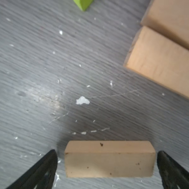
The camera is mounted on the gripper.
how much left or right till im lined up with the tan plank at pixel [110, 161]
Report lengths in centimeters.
0.3 cm to the right
